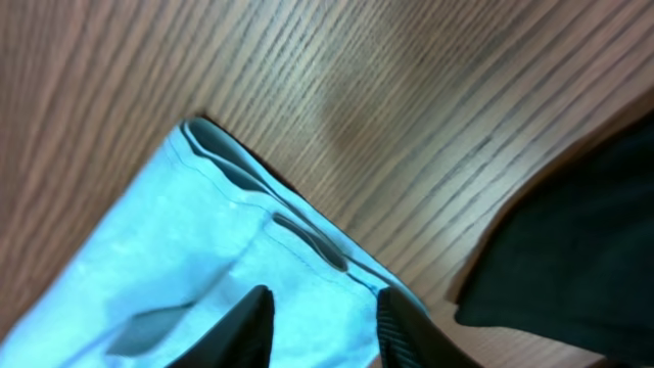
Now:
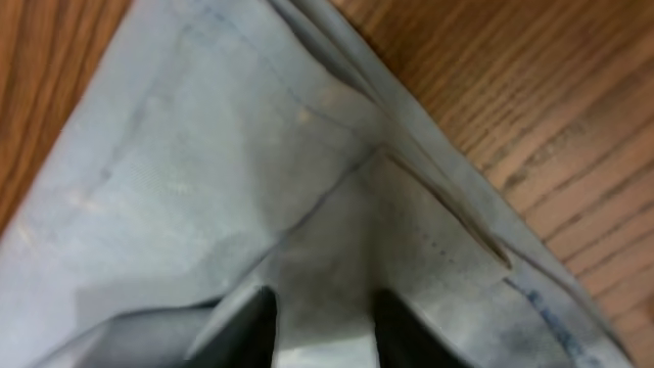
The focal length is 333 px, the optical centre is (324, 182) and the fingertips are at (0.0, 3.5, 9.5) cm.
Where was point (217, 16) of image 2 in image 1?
[187, 166]
